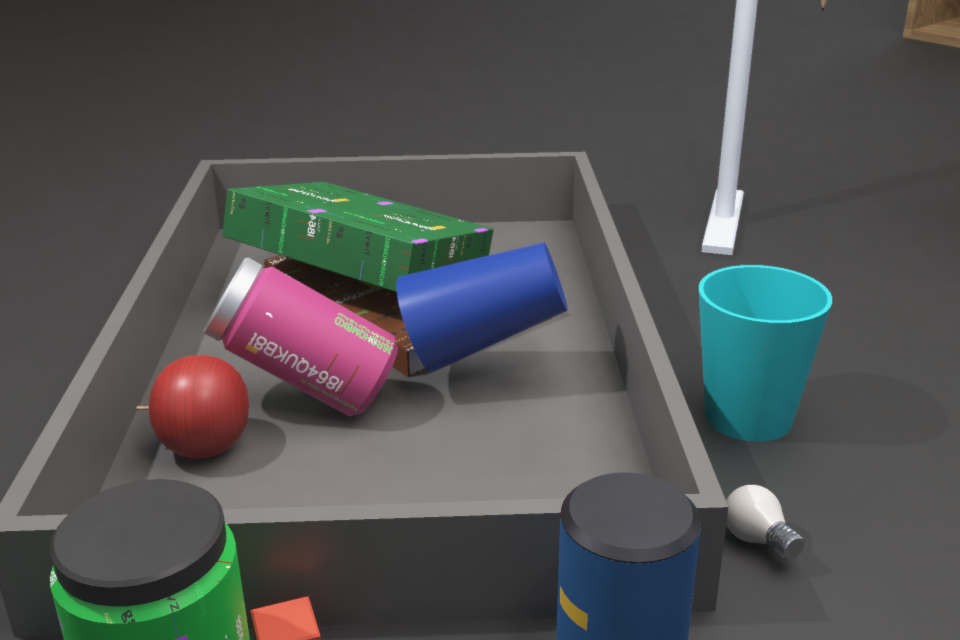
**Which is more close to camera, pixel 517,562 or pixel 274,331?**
pixel 517,562

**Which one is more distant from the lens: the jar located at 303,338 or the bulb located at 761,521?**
the jar

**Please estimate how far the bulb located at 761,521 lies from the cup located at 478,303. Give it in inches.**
~9.9 inches

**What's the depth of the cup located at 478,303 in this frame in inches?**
~30.1 inches

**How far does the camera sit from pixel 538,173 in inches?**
~43.3 inches

